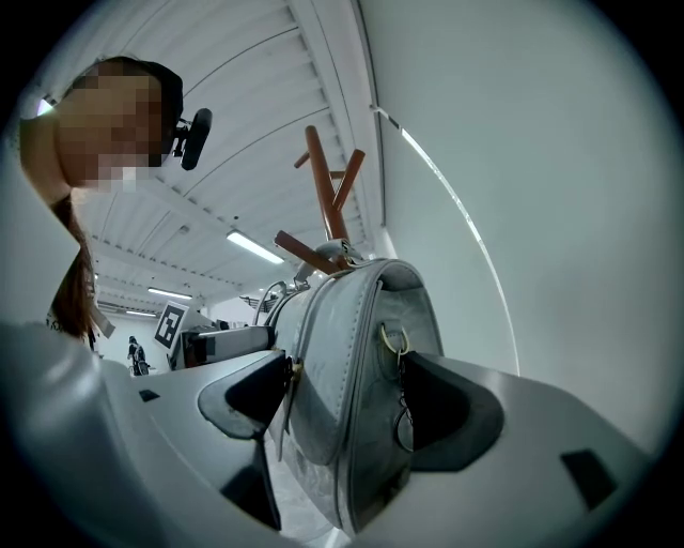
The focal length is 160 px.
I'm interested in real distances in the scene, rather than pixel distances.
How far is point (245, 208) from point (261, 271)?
206.7cm

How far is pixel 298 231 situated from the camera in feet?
8.569

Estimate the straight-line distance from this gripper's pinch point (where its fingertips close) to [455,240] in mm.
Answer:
789

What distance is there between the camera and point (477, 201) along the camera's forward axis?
1.412 feet

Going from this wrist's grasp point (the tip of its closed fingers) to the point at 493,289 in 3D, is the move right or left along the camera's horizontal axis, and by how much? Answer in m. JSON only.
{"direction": "right", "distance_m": 0.561}

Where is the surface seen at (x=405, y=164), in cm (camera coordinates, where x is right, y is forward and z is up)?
(40.0, 88.3, 70.2)

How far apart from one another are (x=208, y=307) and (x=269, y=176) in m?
4.933

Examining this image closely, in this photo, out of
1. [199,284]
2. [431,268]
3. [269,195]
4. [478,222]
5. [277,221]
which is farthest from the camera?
[199,284]

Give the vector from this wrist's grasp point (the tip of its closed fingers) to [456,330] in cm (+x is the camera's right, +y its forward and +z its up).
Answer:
(70.8, 74.2, -29.5)

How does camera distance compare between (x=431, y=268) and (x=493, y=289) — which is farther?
(x=431, y=268)

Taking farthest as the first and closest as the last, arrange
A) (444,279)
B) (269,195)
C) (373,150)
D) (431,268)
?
(269,195), (373,150), (431,268), (444,279)

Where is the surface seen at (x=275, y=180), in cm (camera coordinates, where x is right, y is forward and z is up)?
(-76.2, 158.5, 104.7)

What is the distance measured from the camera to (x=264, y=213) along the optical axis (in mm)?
2013

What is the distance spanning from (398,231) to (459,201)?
119.6 cm

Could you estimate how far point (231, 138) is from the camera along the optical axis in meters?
0.996

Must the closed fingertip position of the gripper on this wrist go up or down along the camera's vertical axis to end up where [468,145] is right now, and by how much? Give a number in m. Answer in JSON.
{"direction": "up", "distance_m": 0.461}

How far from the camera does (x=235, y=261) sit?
2.920 metres

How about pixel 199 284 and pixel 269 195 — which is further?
pixel 199 284

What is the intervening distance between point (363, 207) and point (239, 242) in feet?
5.743

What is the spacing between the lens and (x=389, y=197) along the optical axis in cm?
157.8

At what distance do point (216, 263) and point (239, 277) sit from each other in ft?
2.991

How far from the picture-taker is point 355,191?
206.7 cm

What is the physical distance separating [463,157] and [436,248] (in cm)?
56.6

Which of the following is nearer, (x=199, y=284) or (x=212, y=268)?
(x=212, y=268)

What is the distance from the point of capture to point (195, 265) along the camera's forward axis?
2584mm

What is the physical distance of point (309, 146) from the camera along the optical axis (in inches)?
11.50

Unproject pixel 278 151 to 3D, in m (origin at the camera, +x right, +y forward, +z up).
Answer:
(-0.627, 1.284, 1.185)
